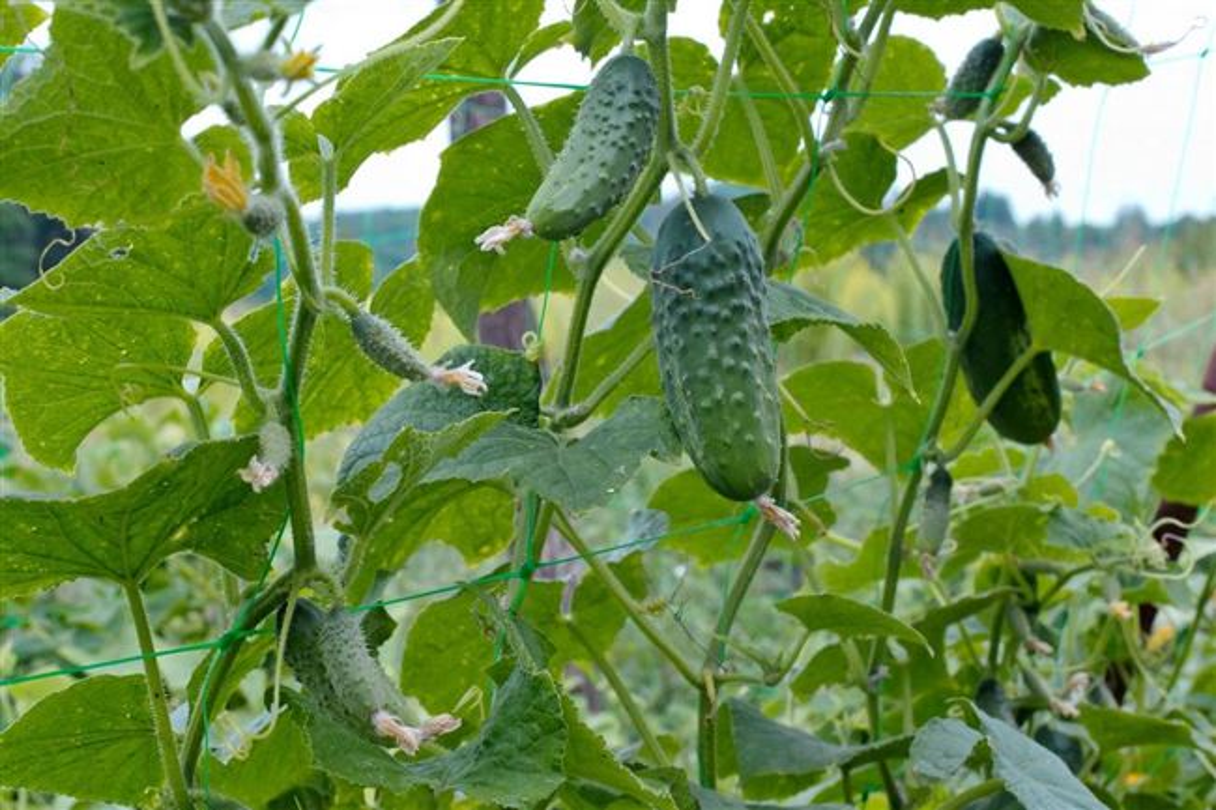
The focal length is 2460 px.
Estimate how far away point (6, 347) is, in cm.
96.7
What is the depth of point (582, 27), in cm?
102.3
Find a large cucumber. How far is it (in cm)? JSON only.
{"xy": [719, 348], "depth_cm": 90.8}
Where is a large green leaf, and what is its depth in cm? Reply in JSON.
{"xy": [156, 270], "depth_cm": 91.5}
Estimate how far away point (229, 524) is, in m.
0.916
